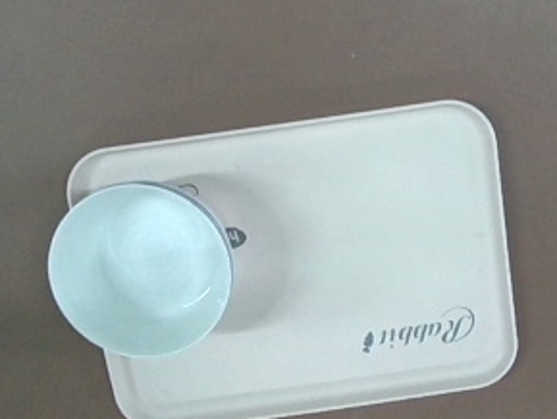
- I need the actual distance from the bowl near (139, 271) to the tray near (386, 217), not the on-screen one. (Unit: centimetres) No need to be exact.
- 18 cm.
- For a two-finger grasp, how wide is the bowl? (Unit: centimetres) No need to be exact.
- 12 cm.
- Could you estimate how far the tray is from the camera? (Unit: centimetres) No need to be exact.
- 55 cm.
